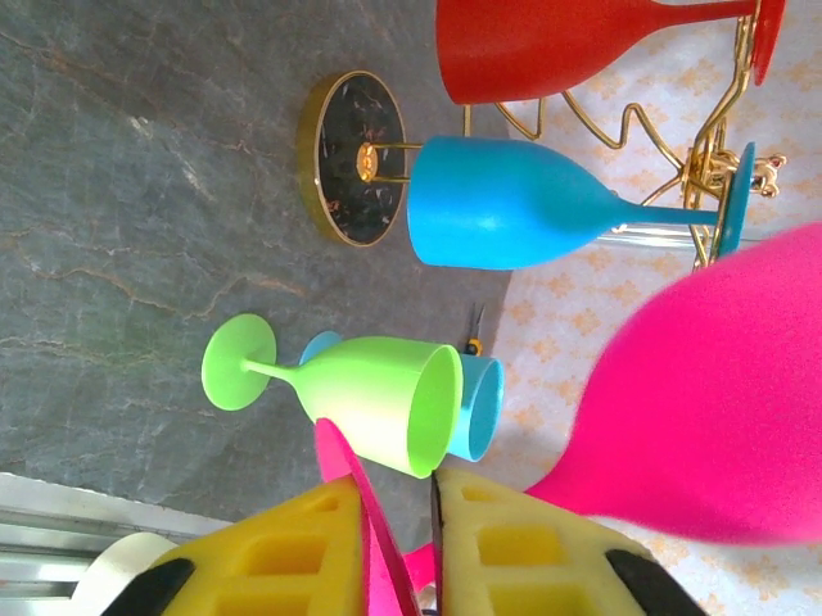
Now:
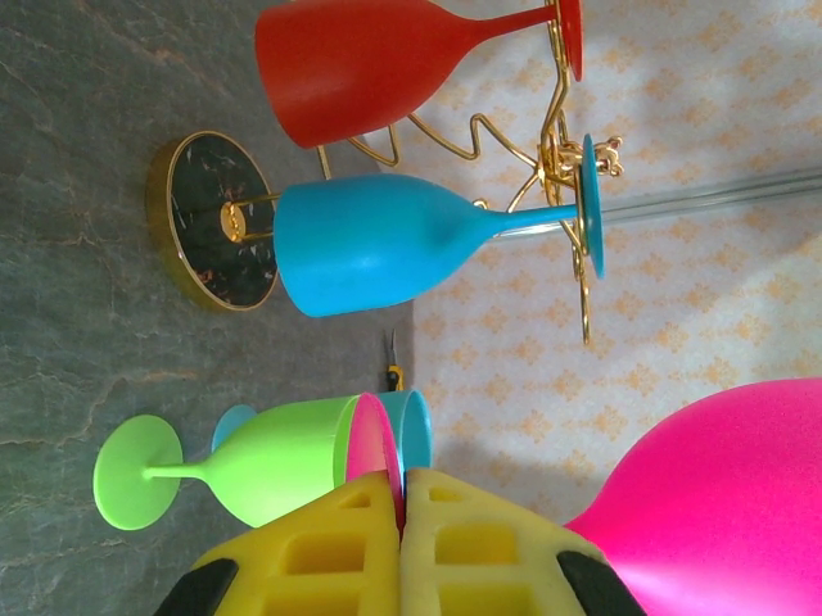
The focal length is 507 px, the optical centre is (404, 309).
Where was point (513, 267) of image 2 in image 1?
[620, 274]
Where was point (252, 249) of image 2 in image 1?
[377, 192]
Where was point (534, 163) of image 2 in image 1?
[680, 165]
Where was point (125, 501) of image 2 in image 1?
[223, 382]
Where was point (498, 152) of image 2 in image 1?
[640, 151]
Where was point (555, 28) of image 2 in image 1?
[747, 26]
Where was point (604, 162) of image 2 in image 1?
[758, 179]
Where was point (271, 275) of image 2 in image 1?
[388, 220]
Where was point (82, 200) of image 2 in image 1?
[249, 112]
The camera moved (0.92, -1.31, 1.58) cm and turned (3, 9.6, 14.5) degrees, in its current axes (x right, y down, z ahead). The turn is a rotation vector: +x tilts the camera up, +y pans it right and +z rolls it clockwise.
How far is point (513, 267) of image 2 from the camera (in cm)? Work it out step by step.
Match in image 1: (620, 274)
Lens distortion: small
Without the rotation = (620, 274) rotated by (-3, -9.6, -14.5) degrees = (514, 262)
Disparity in y = 262 - 267 = -5 px, too small to triangulate
Depth ≈ 103.8 cm
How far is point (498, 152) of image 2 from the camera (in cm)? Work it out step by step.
Match in image 1: (640, 151)
Lens distortion: small
Without the rotation = (640, 151) rotated by (-3, -9.6, -14.5) degrees = (502, 147)
Disparity in y = 147 - 152 = -5 px, too small to triangulate
Depth ≈ 89.1 cm
